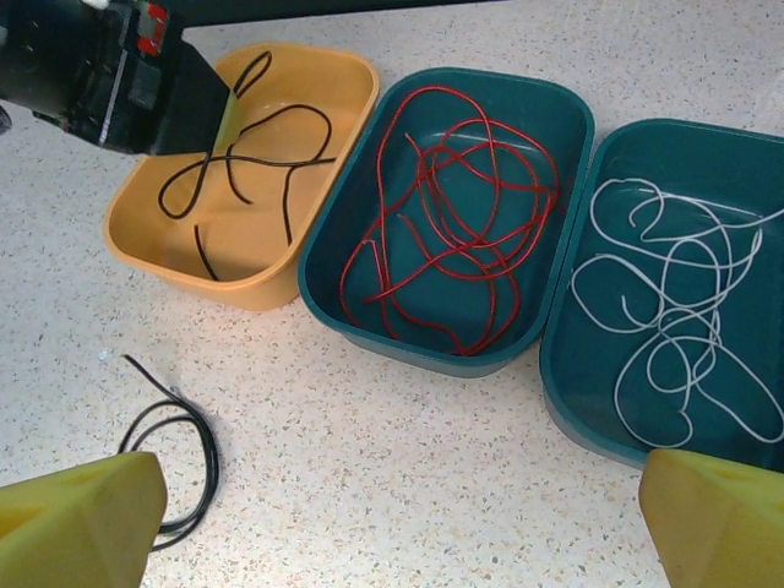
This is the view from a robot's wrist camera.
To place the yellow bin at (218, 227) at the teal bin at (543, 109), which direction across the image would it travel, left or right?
Right

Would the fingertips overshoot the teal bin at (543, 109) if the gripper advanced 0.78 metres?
Yes

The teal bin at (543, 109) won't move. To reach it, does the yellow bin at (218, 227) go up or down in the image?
Up

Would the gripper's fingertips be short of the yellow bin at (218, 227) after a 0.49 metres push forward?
No

